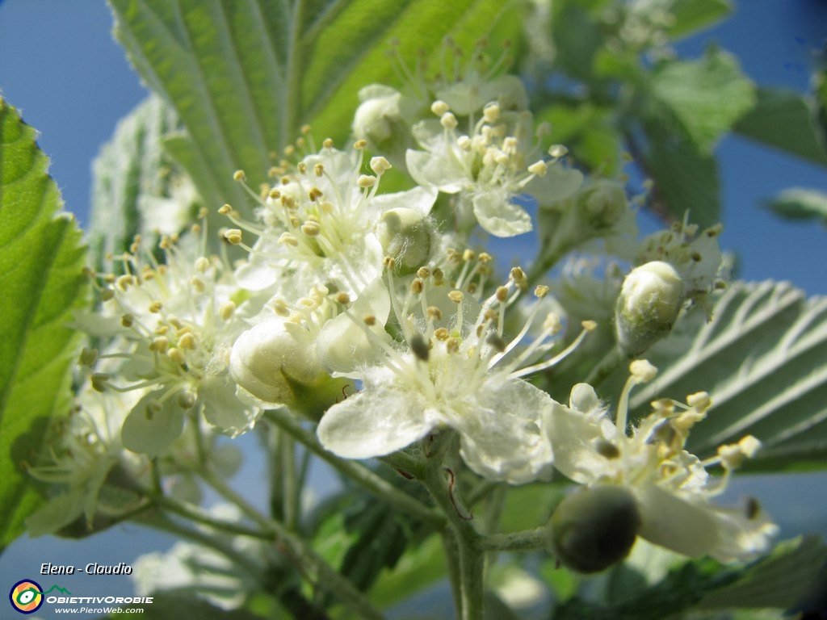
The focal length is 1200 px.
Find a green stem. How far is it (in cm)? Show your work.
Pixel: (355, 471)
Edges: (266, 412), (442, 525)
Size in pixels = sqrt((442 - 266)**2 + (525 - 412)**2) = 209 px
Actual size ~ 1.4 cm
Distance = focal length * actual size / size in pixels = 1200 * 1.4 / 209 = 8.0 cm
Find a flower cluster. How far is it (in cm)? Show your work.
Pixel: (412, 332)
Edges: (88, 314), (753, 441)
Size in pixels = sqrt((753 - 88)**2 + (441 - 314)**2) = 677 px
Actual size ~ 4.4 cm
Distance = focal length * actual size / size in pixels = 1200 * 4.4 / 677 = 7.8 cm
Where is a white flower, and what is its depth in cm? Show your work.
Pixel: (451, 383)
Edges: (330, 408), (578, 341)
Size in pixels = sqrt((578 - 330)**2 + (408 - 341)**2) = 257 px
Actual size ~ 1.5 cm
Distance = focal length * actual size / size in pixels = 1200 * 1.5 / 257 = 7.0 cm
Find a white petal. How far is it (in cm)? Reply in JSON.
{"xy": [373, 423], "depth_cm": 6.8}
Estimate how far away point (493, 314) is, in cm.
7.4
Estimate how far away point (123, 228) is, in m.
0.11
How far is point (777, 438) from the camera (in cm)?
9.6
